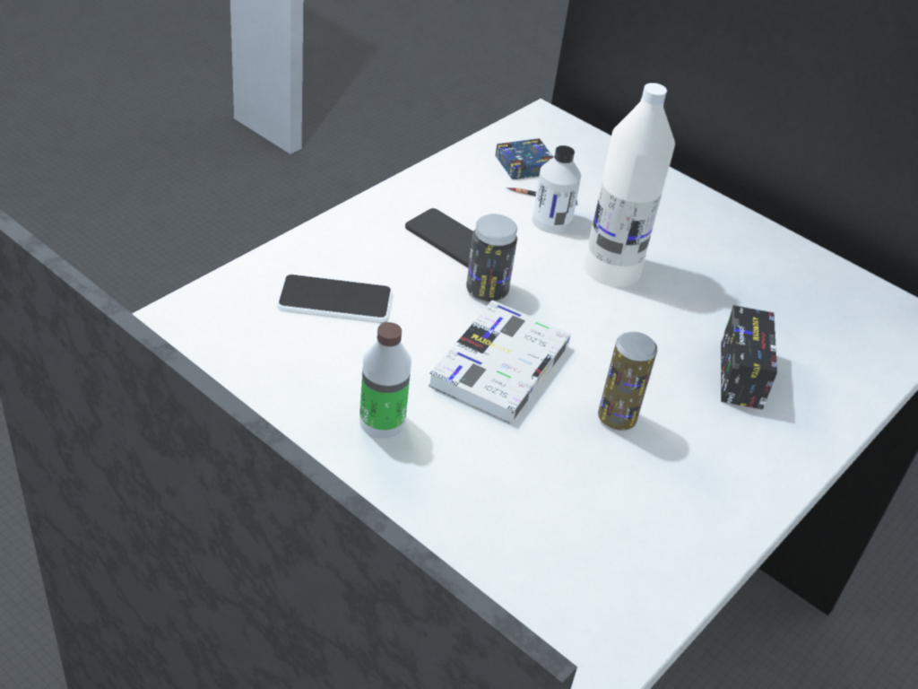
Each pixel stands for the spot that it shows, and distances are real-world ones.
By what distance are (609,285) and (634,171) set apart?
0.668ft

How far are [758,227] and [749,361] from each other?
0.430m

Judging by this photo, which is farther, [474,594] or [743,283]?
[743,283]

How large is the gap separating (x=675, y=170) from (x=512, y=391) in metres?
0.674

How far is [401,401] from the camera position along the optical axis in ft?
4.722

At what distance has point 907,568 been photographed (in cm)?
244.3

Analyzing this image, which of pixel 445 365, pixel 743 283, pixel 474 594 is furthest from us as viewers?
pixel 743 283

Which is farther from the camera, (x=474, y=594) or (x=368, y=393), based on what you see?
(x=368, y=393)

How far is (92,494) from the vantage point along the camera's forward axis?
143.8 centimetres

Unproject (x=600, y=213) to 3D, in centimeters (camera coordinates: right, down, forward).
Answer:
(20.5, -19.1, 168.9)

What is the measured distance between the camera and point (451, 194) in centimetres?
188.3

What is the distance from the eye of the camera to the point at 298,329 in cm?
160.6

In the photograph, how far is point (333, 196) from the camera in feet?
10.556

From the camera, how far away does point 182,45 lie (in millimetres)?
3749

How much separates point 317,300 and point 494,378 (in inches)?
11.36

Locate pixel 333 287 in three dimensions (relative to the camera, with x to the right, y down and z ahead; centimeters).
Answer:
(-18.1, -8.2, 166.8)

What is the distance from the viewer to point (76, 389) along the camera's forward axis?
1.313m
